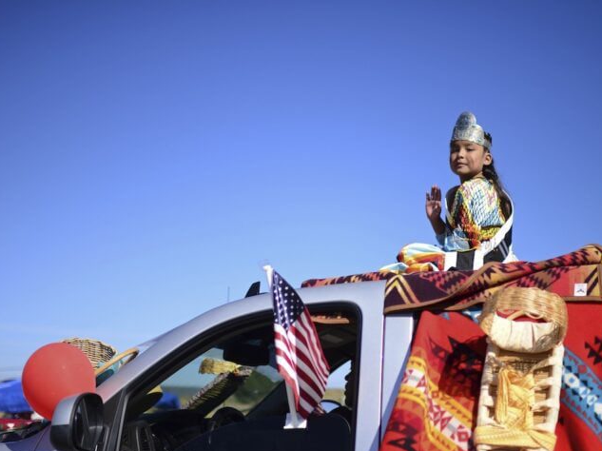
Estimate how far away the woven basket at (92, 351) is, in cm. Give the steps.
Endpoints: (69, 337), (102, 366)
Real size ≈ 24.8 cm
Apparent size = √((102 - 69)² + (366 - 337)²) = 44 px
Focal length ≈ 720 px
Depth = focal length · real size / apparent size = 720 · 24.8 / 44 = 405.8 cm
